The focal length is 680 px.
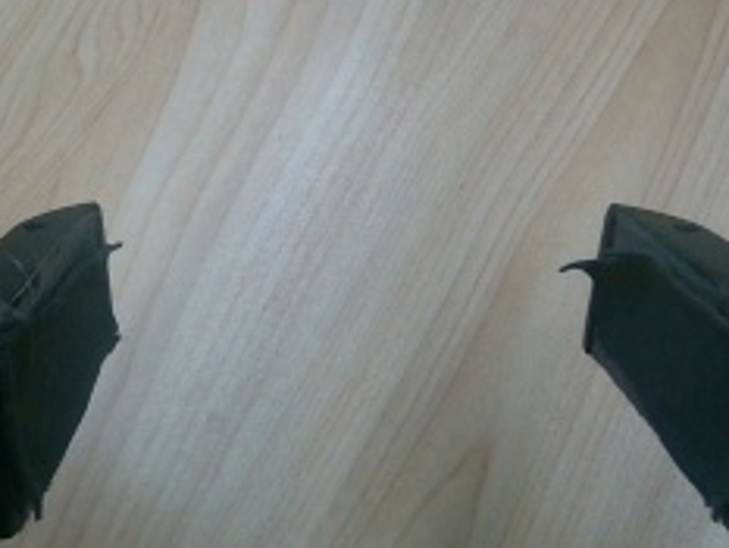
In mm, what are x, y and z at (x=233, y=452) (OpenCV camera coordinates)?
(-30, 41, 153)

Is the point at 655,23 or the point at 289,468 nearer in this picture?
the point at 289,468

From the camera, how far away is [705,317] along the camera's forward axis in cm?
8.2

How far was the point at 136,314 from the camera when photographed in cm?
16.9

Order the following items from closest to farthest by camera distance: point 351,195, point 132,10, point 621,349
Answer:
1. point 621,349
2. point 351,195
3. point 132,10

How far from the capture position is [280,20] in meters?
0.198

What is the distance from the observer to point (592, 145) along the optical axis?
0.169 meters

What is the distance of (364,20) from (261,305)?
0.089m

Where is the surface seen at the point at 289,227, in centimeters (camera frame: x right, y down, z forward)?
(-1.9, -1.2, 17.2)

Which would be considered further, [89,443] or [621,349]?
[89,443]

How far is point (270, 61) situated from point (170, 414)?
0.337ft

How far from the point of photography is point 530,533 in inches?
5.51

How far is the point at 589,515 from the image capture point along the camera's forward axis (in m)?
0.140

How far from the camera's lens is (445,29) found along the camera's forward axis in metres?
0.188

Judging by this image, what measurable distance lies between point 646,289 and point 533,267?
2.60 inches

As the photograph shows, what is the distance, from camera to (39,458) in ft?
0.248

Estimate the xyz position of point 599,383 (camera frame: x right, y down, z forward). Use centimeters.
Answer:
(4.9, 2.3, 14.9)

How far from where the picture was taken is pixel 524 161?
0.170m

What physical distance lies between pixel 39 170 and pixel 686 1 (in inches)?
7.21

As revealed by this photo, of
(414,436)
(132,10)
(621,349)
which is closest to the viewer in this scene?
(621,349)

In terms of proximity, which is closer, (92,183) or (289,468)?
(289,468)
